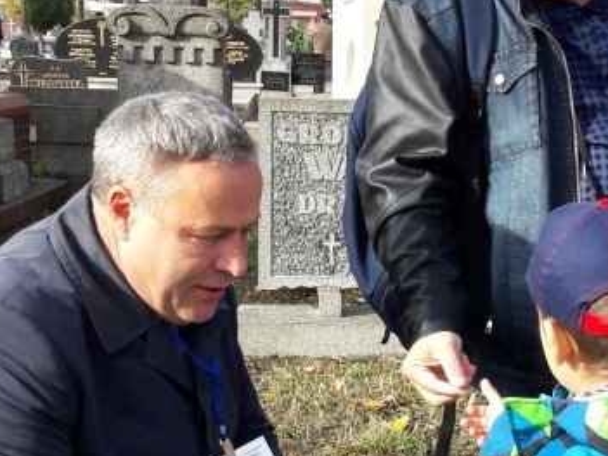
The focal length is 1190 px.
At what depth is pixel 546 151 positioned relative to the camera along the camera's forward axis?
2151 millimetres

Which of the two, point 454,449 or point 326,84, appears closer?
point 454,449

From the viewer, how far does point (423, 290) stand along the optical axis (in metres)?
2.18

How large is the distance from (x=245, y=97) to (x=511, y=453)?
788 inches

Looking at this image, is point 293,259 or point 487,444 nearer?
point 487,444

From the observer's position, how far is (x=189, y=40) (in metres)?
10.1

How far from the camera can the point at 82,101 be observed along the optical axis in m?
11.8

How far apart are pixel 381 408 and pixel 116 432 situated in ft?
10.2

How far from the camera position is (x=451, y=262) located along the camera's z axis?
2.24 meters

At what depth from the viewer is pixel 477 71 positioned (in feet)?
7.21

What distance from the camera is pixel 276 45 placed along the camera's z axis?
33.1 m

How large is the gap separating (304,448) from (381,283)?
7.08 feet

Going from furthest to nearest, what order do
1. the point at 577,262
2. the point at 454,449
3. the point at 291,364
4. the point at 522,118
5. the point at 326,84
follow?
the point at 326,84 > the point at 291,364 > the point at 454,449 > the point at 522,118 > the point at 577,262

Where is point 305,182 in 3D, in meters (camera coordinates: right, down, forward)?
(0.01, -0.22, 5.82)

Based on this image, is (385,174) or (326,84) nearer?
(385,174)

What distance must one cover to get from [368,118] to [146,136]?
0.69 meters

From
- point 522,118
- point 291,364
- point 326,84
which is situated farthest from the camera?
point 326,84

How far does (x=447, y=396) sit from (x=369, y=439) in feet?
8.04

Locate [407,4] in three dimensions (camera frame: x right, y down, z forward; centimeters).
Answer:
(20, -43, 227)

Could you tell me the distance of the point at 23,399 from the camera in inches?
67.9

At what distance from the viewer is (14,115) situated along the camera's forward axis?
31.0 ft

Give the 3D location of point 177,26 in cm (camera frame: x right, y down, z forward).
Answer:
(-106, -169, 1010)

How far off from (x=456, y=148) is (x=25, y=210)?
23.7 feet
